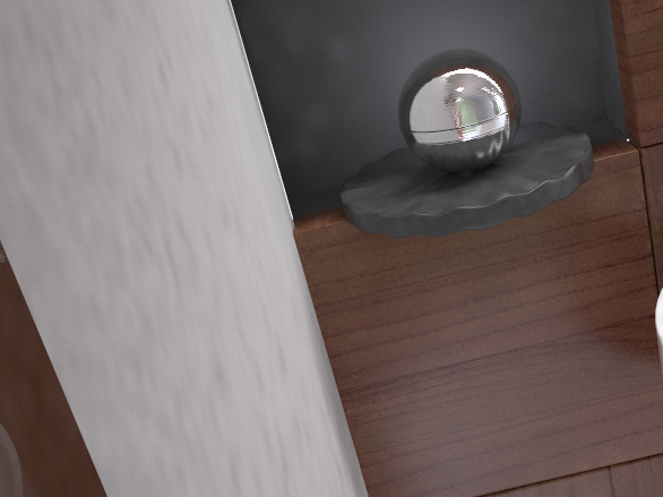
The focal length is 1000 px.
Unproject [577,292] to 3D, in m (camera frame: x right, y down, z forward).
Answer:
(0.23, 0.04, 0.91)

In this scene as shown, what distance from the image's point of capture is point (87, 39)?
0.38 meters

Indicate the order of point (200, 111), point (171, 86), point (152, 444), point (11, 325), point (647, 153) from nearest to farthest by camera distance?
point (11, 325), point (152, 444), point (171, 86), point (200, 111), point (647, 153)

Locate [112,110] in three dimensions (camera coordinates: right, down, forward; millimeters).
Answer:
(-81, -51, 384)

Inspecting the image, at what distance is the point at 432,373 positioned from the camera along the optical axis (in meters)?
0.94

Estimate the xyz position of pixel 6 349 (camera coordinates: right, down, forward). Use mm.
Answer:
(-73, 23, 232)

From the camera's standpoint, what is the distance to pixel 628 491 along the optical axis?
0.99 metres

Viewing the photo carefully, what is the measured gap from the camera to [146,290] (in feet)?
1.21

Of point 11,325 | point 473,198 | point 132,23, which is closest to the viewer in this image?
point 11,325

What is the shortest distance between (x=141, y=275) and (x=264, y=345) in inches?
9.1

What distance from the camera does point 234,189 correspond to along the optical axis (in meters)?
0.63

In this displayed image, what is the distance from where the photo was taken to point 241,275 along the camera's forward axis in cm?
58

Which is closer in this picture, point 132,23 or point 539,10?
point 132,23

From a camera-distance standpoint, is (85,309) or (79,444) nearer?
(79,444)

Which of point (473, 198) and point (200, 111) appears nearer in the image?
point (200, 111)

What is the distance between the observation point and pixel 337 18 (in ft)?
3.08

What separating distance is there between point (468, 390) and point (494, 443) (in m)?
0.07

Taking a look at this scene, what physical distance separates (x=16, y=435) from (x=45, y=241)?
7 centimetres

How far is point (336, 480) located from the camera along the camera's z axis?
771mm

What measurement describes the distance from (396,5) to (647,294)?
1.16 feet

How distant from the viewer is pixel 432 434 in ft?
3.16

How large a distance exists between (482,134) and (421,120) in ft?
0.16

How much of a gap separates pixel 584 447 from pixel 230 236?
54cm
